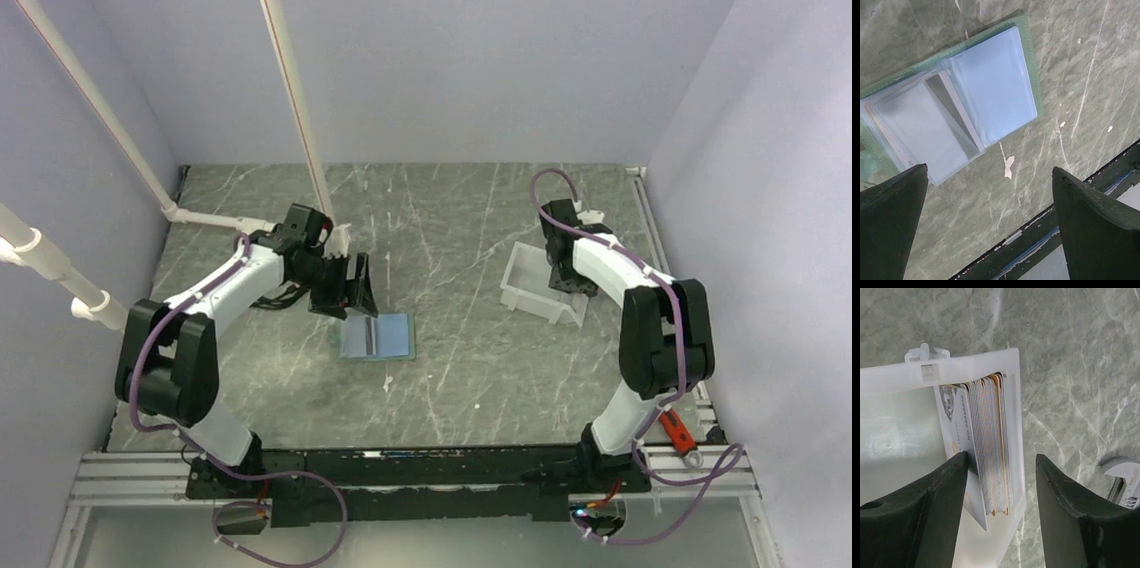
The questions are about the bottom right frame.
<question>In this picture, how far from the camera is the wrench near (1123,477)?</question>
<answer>Around 0.243 m.</answer>
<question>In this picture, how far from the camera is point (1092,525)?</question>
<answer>Around 0.044 m.</answer>
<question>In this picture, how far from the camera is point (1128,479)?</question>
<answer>Around 0.245 m.</answer>
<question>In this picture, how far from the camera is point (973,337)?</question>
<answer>Around 0.178 m.</answer>
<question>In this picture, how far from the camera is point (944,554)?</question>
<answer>Around 0.098 m.</answer>
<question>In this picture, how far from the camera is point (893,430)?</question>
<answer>Around 0.183 m.</answer>
